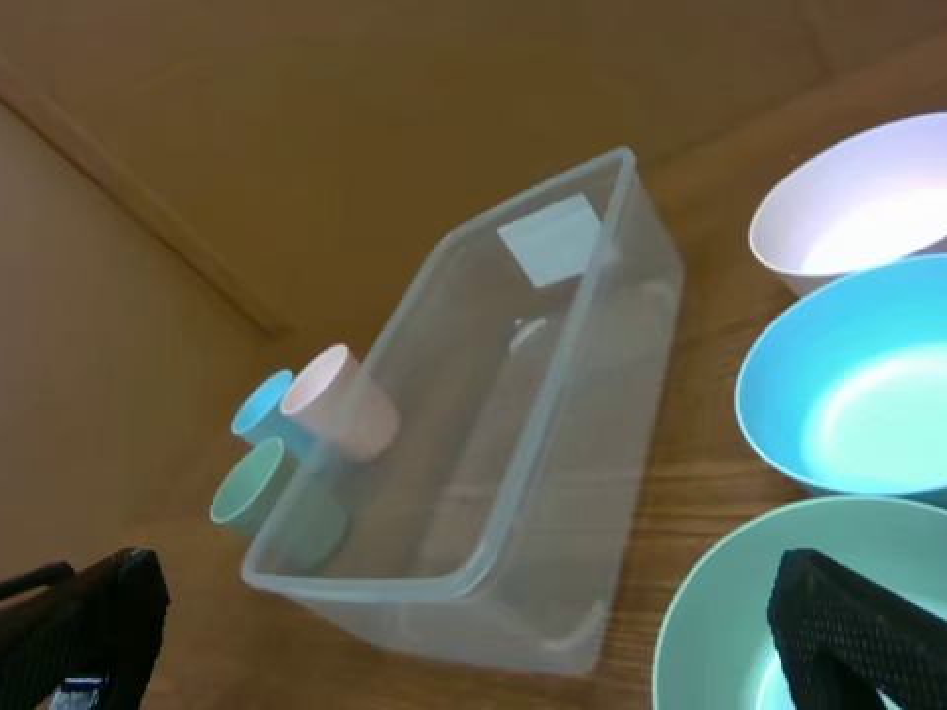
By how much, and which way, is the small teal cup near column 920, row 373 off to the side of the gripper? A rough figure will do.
Roughly 8 inches right for the small teal cup near column 920, row 373.

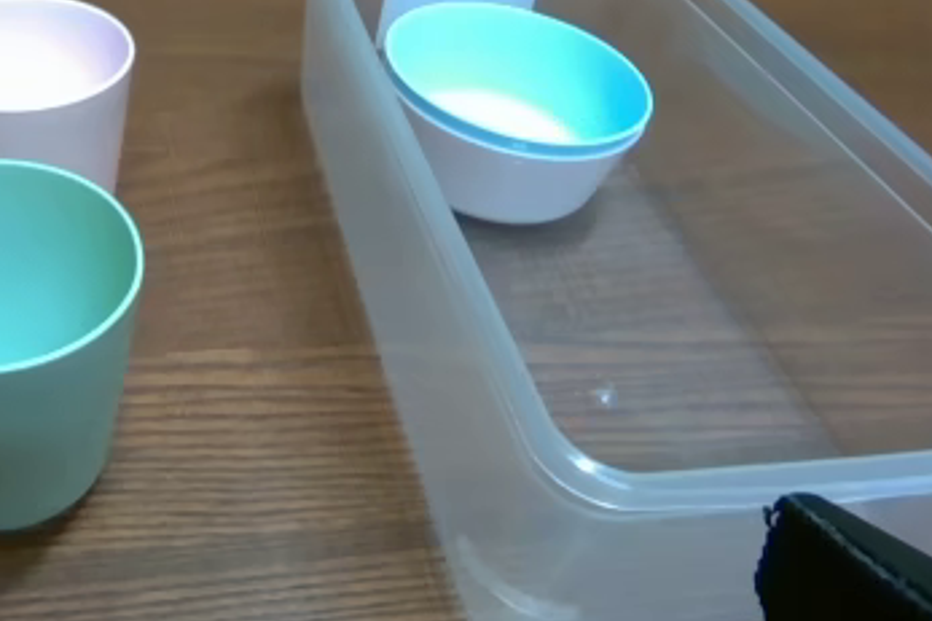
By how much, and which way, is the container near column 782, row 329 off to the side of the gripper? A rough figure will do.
Roughly 7 inches right for the container near column 782, row 329.

